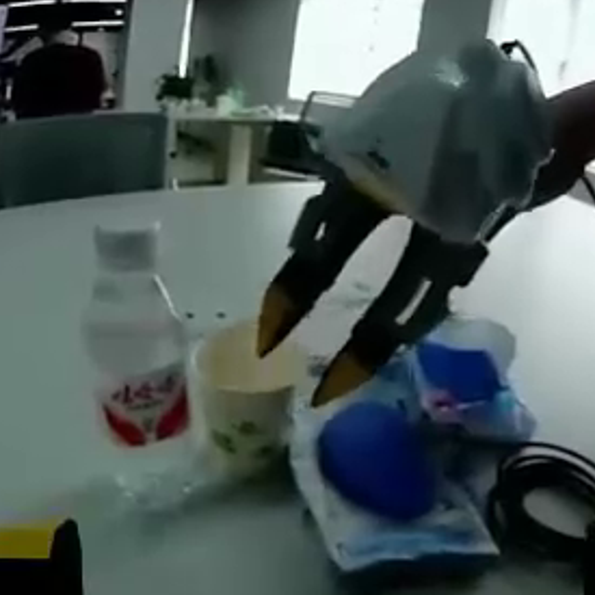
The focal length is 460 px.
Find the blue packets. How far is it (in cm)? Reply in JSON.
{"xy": [410, 444], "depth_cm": 33.4}
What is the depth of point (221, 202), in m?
0.884
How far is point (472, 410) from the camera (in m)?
0.349
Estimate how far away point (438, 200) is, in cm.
15.9
